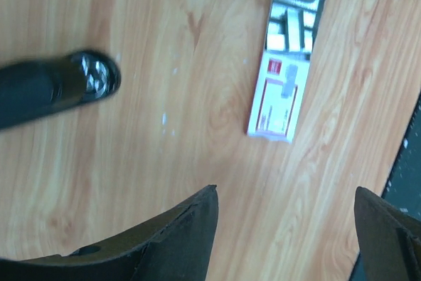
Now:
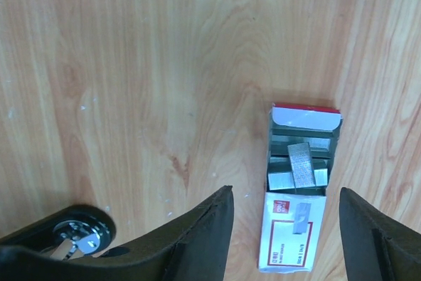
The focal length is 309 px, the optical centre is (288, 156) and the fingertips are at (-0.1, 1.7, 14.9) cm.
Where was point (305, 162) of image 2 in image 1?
[297, 28]
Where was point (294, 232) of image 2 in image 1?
[282, 93]
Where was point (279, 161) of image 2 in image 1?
[277, 24]
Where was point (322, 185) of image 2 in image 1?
[308, 52]
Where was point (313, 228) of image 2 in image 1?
[298, 93]
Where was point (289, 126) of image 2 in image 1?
out of view
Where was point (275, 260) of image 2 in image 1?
[263, 124]
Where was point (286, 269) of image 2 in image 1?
[271, 137]
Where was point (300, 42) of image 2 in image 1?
out of view
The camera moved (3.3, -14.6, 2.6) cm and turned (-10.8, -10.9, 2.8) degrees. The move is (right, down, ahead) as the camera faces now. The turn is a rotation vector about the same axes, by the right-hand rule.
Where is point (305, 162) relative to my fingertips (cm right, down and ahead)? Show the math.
Match in image 1: (297, 28)
Lens distortion: small
With the camera's turn undone = (297, 28) rotated by (10.8, 10.9, -2.8) degrees = (353, -53)
Parallax in y = -53 - 162 = -215 px
Pixels from centre = -53 - 156 = -209 px
Depth = (focal length * move down - pixels from centre * move ahead) / parallax = (309 * (-14.6) - (-209) * 2.6) / (-215) = (-4511.4 - (-543.4)) / (-215) = -3968 / (-215) = 18.5 cm
Right of the camera = (x - centre x) * depth / focal length = (305 - 288) * 18.5 / 309 = 1.0 cm
Down from the camera = (y - centre y) * depth / focal length = (162 - 156) * 18.5 / 309 = 0.4 cm
From the fingertips = (right, down, depth) - fingertips = (1.0, 0.4, 18.5) - (-0.1, 1.7, 14.9) = (1.1, -1.3, 3.6) cm
Would the fingertips close on that exact spot? no
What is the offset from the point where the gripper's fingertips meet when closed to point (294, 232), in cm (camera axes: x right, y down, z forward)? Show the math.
Match in image 1: (282, 93)
Lens distortion: small
With the camera's turn undone = (282, 93) rotated by (10.8, 10.9, -2.8) degrees = (338, 26)
Parallax in y = 26 - 232 = -206 px
Pixels from centre = 26 - 156 = -130 px
Depth = (focal length * move down - pixels from centre * move ahead) / parallax = (309 * (-14.6) - (-130) * 2.6) / (-206) = (-4511.4 - (-338)) / (-206) = -4173.4 / (-206) = 20.3 cm
Right of the camera = (x - centre x) * depth / focal length = (294 - 288) * 20.3 / 309 = 0.4 cm
Down from the camera = (y - centre y) * depth / focal length = (232 - 156) * 20.3 / 309 = 5.0 cm
From the fingertips = (right, down, depth) - fingertips = (0.4, 5.0, 20.3) - (-0.1, 1.7, 14.9) = (0.5, 3.3, 5.4) cm
Would the fingertips close on that exact spot? no
